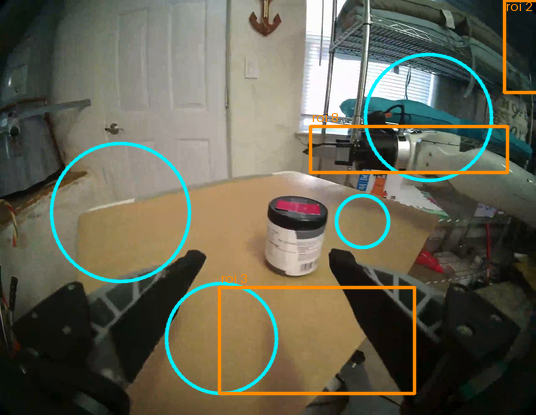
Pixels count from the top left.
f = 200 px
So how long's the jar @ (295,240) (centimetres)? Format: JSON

{"value_cm": 9.9}

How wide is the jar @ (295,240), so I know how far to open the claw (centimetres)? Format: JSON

{"value_cm": 6.6}

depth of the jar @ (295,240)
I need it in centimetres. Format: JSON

{"value_cm": 22.3}

